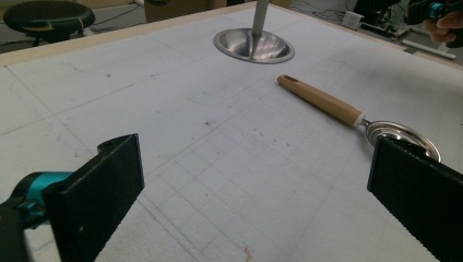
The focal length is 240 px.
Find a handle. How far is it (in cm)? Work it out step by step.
Pixel: (332, 106)
Edge pixels: (277, 79), (361, 121)
Apparent size = √((361 - 277)² + (121 - 79)²) = 94 px
Real size ≈ 12.4 cm
Depth = focal length · real size / apparent size = 240 · 12.4 / 94 = 31.7 cm
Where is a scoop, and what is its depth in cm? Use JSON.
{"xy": [384, 128], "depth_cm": 27.0}
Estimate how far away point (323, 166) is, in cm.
23.4
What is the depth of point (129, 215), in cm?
17.0
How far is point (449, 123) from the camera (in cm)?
32.5
